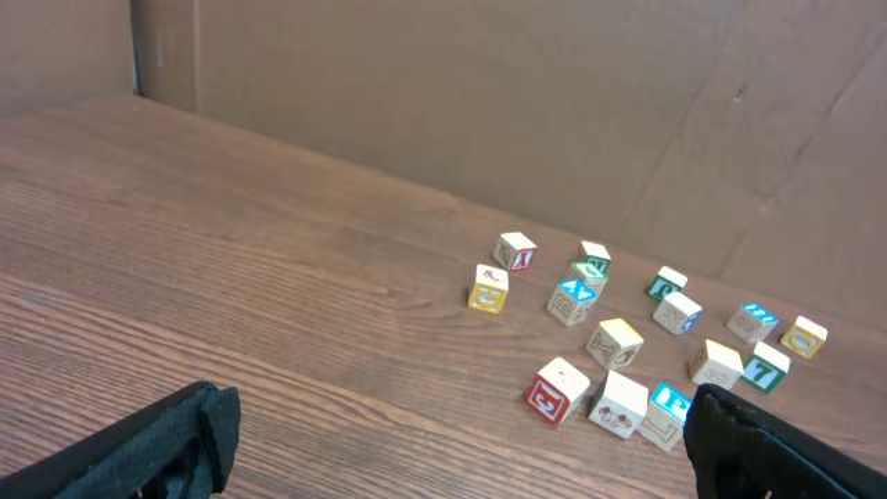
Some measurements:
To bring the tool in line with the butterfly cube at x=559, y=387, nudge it right.
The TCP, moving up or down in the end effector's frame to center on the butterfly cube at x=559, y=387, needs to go 5.8 inches down.
